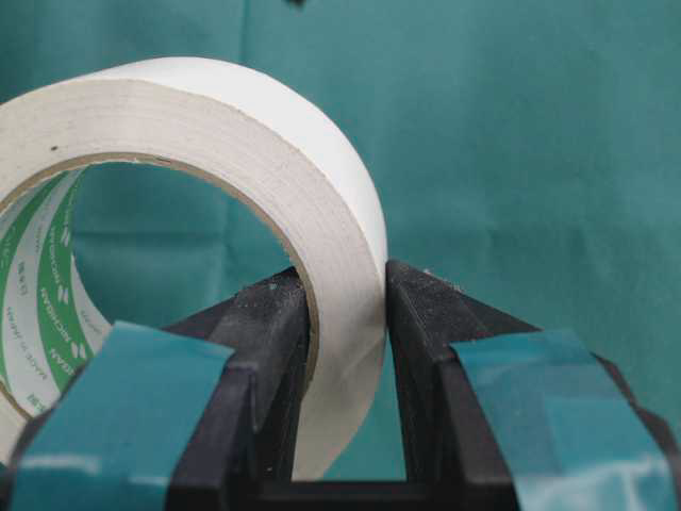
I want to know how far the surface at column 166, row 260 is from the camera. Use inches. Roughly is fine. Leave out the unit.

15

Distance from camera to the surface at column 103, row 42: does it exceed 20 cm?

yes

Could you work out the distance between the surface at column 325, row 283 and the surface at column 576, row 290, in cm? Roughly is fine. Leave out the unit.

24

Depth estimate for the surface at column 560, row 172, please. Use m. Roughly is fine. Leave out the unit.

0.36

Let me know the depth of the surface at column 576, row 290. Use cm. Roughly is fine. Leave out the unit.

34

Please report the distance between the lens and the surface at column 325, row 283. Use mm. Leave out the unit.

135

